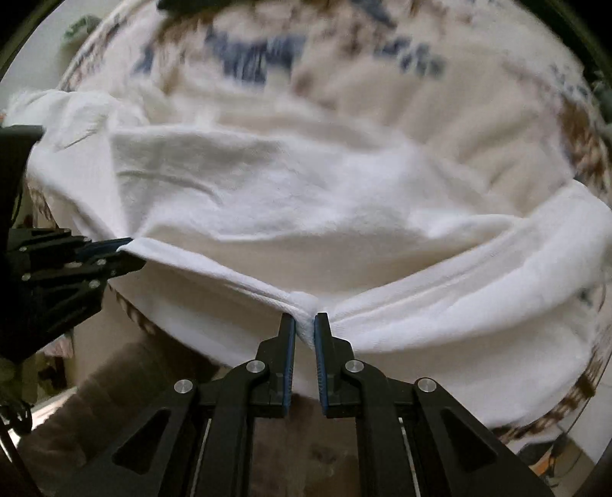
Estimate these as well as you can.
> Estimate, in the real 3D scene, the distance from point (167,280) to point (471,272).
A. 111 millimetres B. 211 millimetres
B
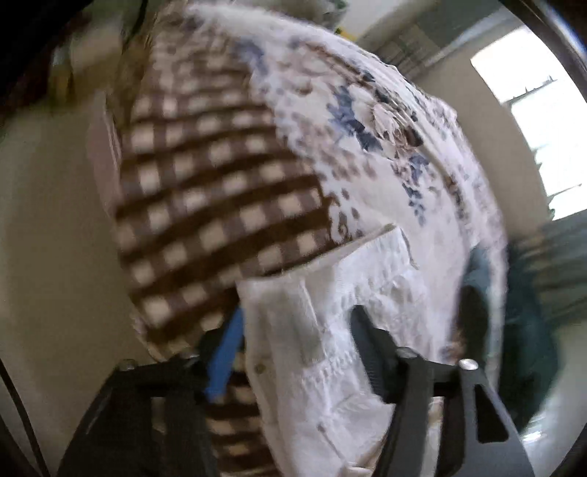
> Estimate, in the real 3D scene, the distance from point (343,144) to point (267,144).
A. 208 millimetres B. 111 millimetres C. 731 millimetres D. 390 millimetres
B
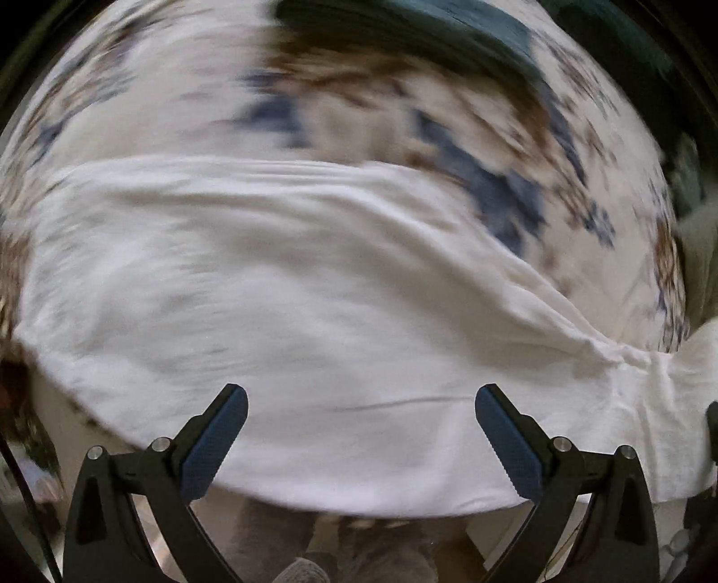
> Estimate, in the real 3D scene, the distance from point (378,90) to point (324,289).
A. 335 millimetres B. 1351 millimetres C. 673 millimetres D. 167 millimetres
D
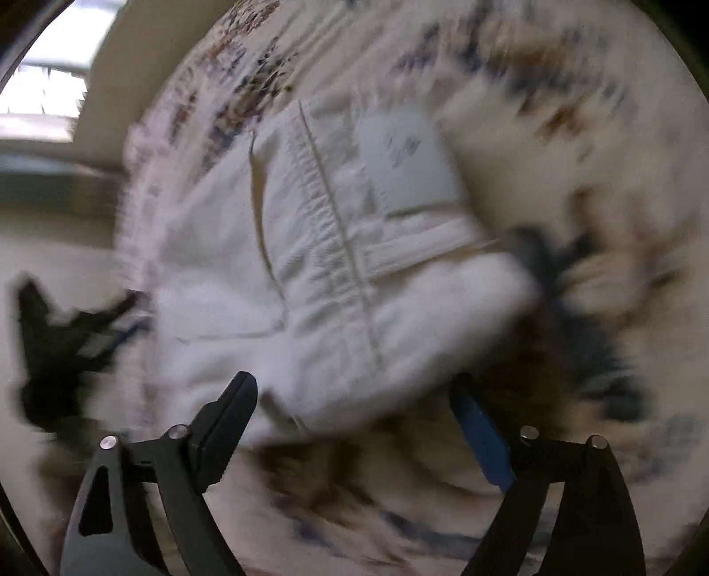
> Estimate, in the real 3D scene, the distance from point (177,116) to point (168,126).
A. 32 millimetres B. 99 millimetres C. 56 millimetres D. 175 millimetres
A
